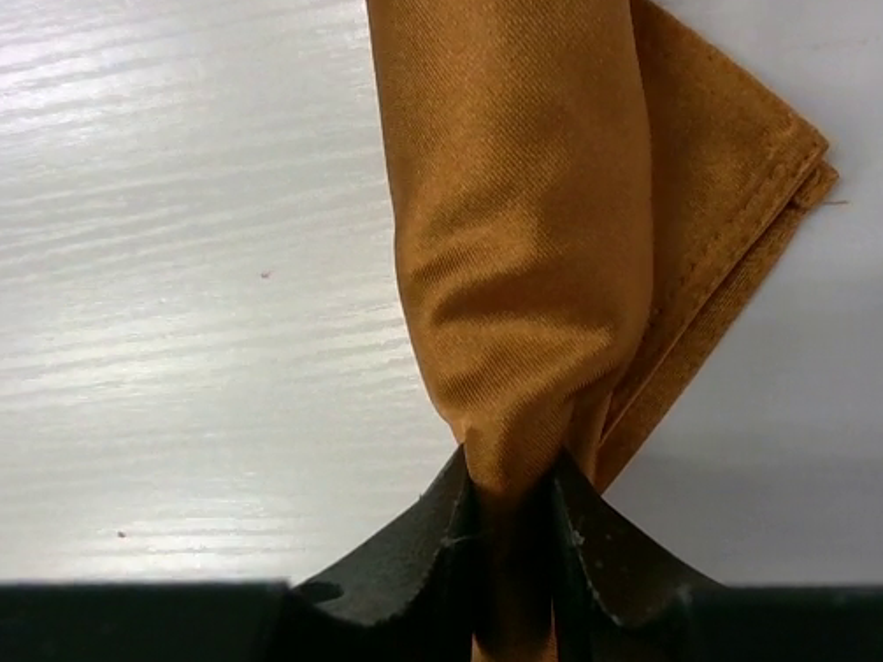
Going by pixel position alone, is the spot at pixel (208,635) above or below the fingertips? Below
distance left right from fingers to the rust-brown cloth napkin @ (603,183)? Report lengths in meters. Right by 0.016 meters
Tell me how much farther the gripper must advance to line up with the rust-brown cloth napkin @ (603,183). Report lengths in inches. Approx. 0.6 inches
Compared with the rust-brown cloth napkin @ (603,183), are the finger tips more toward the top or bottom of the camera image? Bottom
